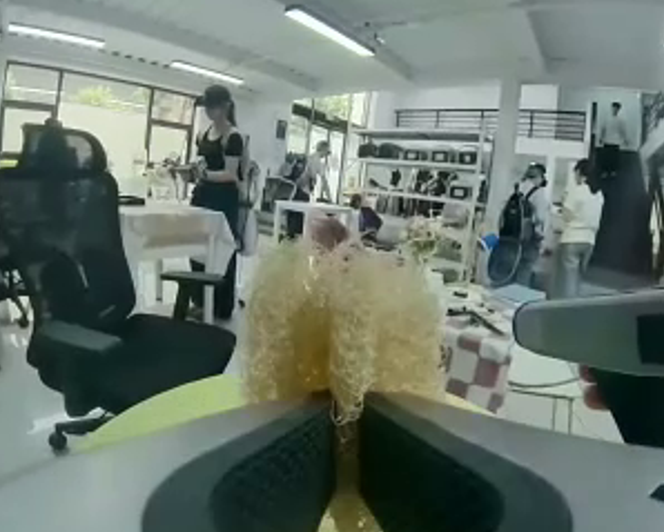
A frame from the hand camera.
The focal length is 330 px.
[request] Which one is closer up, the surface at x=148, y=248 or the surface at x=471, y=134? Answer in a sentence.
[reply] The surface at x=148, y=248 is closest.
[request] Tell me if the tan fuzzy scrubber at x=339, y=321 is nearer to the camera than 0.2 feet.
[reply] No.
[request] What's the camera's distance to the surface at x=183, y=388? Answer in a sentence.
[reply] The camera is 1.5 feet from the surface at x=183, y=388.
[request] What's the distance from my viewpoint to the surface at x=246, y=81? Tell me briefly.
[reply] Roughly 15.9 feet from the viewpoint.
